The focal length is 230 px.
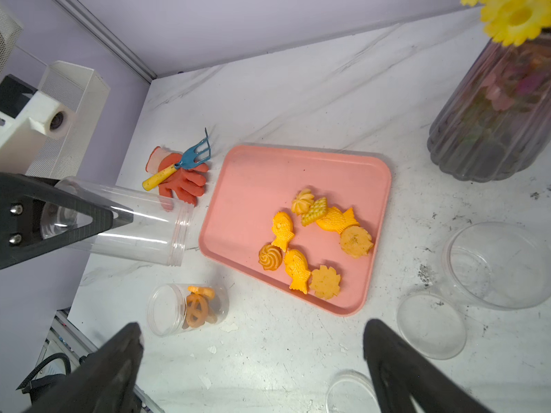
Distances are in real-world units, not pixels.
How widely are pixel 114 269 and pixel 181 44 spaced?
0.57 m

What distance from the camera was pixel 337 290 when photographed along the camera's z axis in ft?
1.09

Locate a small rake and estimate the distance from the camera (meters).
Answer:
(191, 159), 0.518 meters

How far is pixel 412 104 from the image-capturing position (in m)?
0.38

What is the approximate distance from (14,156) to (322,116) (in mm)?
416

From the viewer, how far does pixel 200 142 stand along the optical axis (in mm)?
535

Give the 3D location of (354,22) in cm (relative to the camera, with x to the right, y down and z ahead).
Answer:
(14.6, -32.3, 45.0)

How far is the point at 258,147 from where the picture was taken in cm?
45.1

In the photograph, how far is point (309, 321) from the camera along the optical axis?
1.153 feet

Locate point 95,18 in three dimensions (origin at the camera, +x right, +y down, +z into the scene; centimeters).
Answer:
(-48.0, -46.7, 55.6)

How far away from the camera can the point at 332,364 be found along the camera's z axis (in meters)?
0.33

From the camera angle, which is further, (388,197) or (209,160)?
(209,160)

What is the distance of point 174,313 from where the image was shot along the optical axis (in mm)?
302

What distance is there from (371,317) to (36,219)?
1.233ft

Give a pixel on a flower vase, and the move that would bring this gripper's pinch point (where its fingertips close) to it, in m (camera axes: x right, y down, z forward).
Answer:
[503,118], offset (0.209, -0.121, 0.131)

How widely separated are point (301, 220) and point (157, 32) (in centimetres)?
58.8

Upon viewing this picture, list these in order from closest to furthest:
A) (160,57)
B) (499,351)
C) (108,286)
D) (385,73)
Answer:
(499,351) < (385,73) < (108,286) < (160,57)

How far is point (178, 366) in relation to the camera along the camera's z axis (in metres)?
0.41

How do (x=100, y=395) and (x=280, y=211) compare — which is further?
(x=280, y=211)
